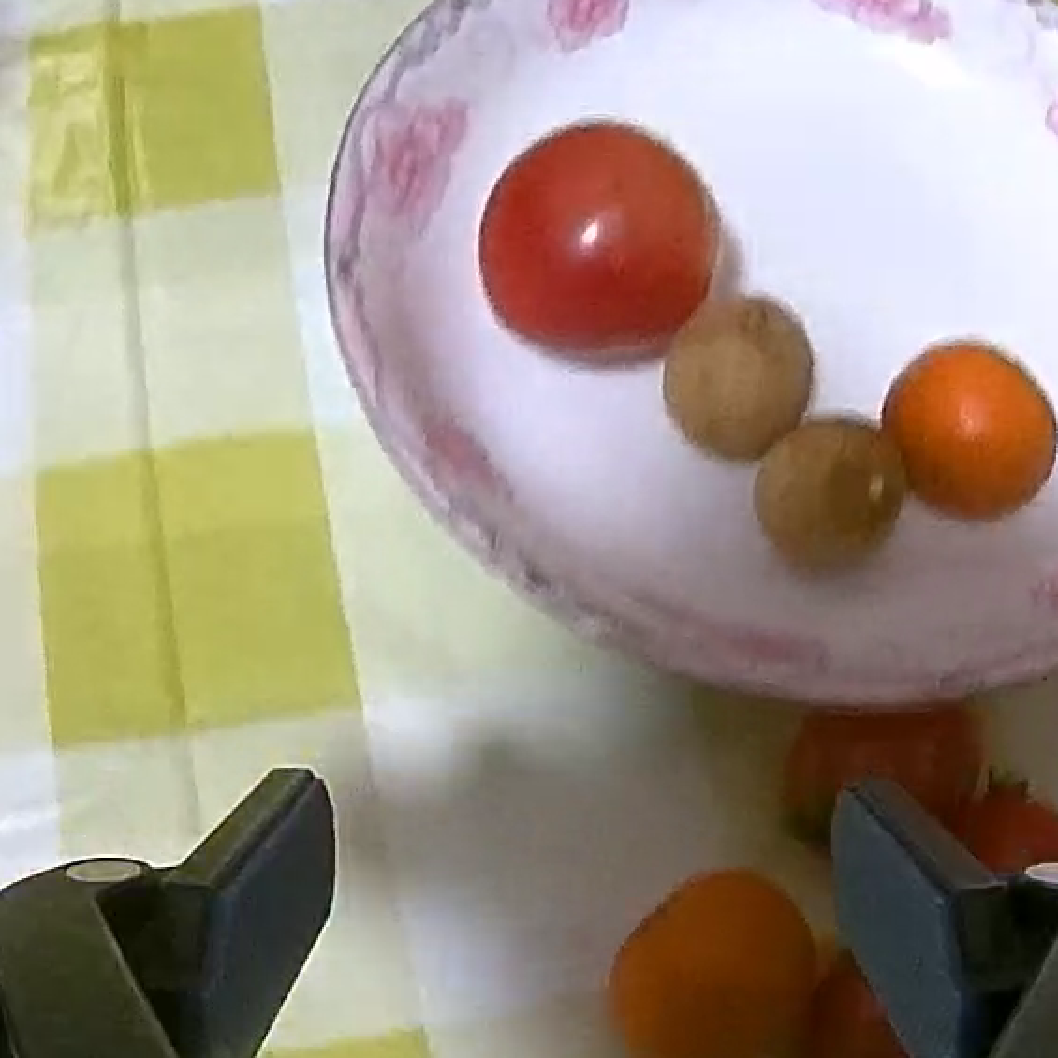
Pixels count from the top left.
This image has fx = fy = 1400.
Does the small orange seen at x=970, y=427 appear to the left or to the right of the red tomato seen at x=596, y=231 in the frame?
Right.

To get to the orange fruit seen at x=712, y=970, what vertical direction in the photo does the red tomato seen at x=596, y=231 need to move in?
Down.

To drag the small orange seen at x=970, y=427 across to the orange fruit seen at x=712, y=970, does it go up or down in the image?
Down.

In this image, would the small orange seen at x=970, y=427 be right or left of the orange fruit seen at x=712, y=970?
Right.

